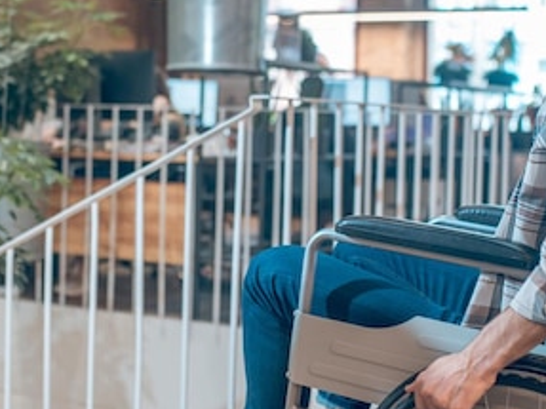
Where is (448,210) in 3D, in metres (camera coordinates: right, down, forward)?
(0.53, 0.02, 3.65)

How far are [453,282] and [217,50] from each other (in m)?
3.27

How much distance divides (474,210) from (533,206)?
44cm

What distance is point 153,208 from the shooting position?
4.93 metres

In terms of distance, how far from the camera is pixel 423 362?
144 centimetres

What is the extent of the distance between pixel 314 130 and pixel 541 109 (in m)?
1.57

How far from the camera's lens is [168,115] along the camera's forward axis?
5237mm

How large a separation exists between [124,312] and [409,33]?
22.4ft

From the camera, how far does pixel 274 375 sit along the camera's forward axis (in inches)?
64.3

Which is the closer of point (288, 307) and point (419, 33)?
point (288, 307)

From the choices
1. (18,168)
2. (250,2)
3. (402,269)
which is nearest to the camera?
(402,269)

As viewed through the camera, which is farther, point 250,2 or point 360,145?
point 250,2

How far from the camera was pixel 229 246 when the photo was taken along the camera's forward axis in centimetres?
495

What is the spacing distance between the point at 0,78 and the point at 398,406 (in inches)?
149

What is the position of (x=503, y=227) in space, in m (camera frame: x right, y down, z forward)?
(0.29, 0.03, 1.50)

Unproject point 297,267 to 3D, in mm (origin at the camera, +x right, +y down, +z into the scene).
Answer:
(34, 85, 1621)

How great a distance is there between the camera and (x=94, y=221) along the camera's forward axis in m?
3.06

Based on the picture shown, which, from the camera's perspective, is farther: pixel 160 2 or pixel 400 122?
pixel 160 2

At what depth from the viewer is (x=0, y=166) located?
4145 millimetres

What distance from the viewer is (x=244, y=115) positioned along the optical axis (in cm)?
274

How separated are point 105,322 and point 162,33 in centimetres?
815

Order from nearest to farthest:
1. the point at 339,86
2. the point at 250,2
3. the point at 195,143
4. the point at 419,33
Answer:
the point at 195,143 → the point at 250,2 → the point at 339,86 → the point at 419,33

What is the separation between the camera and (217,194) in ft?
13.6
